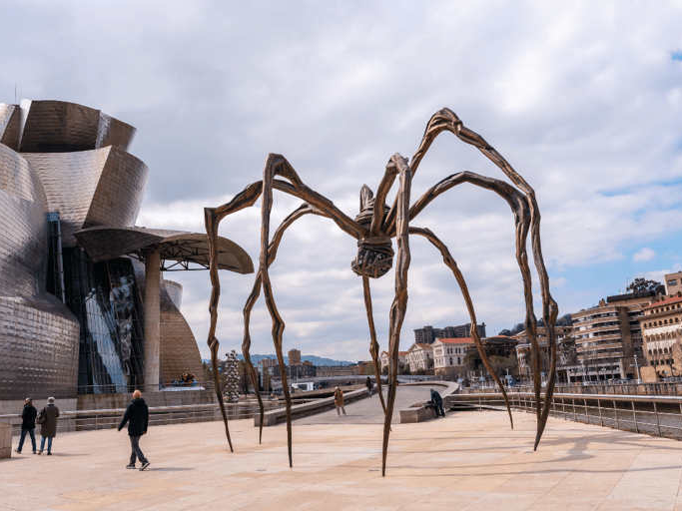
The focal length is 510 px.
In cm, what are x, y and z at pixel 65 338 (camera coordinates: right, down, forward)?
(-1697, 513, 3104)

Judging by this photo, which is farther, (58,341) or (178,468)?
(58,341)

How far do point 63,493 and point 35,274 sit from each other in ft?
99.0

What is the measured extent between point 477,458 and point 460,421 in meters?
7.80

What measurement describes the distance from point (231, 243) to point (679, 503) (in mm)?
36385

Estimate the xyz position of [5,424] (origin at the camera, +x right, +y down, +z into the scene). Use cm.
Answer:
(-708, 357, 1062)

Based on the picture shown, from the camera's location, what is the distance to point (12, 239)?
95.5 ft

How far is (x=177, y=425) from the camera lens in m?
20.2

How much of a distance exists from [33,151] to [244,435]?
38431mm

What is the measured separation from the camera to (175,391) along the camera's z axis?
1399 inches

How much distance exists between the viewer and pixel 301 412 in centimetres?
1953

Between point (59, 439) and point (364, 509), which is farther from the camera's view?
point (59, 439)

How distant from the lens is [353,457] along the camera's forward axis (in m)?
8.05

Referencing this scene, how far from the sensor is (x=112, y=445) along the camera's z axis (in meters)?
12.6

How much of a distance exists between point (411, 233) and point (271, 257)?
259 centimetres

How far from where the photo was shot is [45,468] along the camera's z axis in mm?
8624

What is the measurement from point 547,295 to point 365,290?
4056 mm

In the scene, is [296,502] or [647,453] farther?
[647,453]

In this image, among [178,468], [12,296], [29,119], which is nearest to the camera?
[178,468]

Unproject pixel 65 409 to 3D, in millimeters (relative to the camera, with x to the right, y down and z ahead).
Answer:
(-15012, 8404, 27452)

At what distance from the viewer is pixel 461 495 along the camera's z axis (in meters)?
5.01

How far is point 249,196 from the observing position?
7861 mm

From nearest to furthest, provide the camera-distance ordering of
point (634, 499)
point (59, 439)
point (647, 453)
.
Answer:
point (634, 499) → point (647, 453) → point (59, 439)
